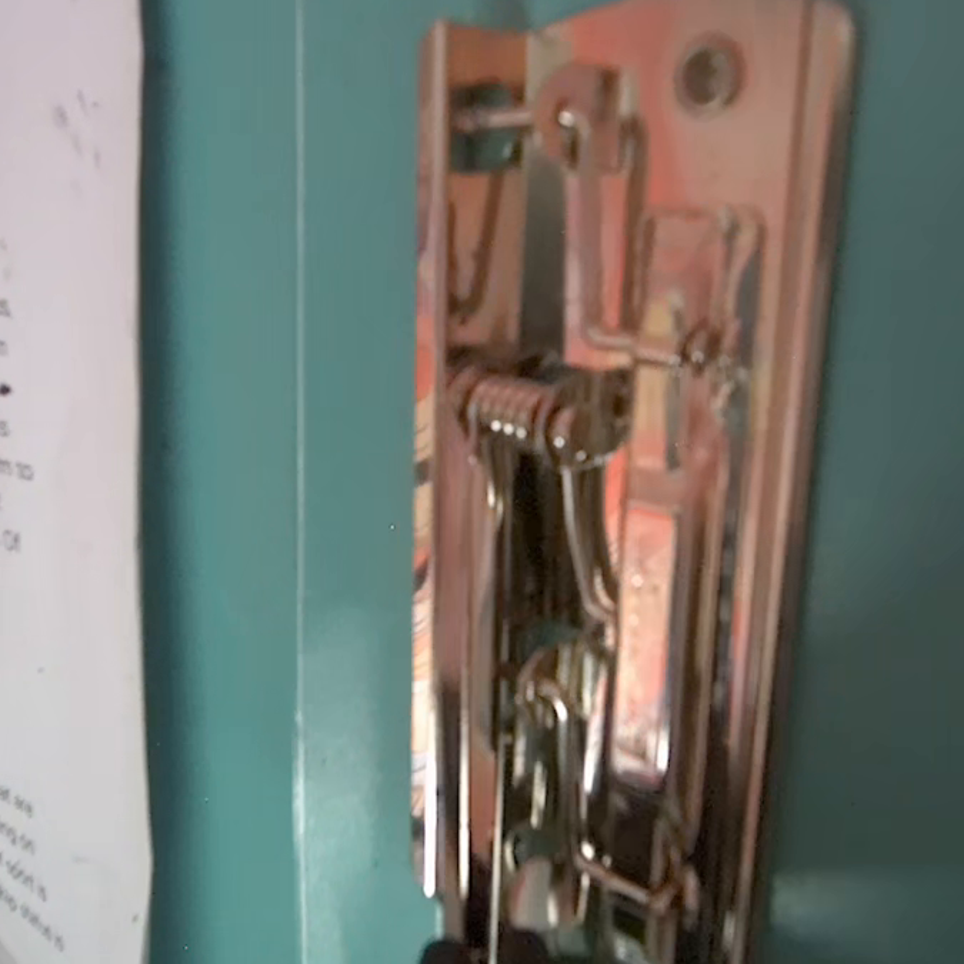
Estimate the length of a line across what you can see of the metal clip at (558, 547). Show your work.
True size ≈ 3.5 cm
Edge pixels: (416, 533), (798, 573)
Size in pixels = √((798 - 416)² + (573 - 533)²) = 384 px
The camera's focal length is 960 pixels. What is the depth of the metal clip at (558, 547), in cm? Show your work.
Depth = focal length · true size / size in pixels = 960 · 3.5 / 384 = 8.8 cm
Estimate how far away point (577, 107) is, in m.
0.081
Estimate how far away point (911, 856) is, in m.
0.081
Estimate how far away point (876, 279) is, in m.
0.074
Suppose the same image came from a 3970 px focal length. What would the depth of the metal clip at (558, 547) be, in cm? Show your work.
Depth = focal length · true size / size in pixels = 3970 · 3.5 / 384 = 36.2 cm
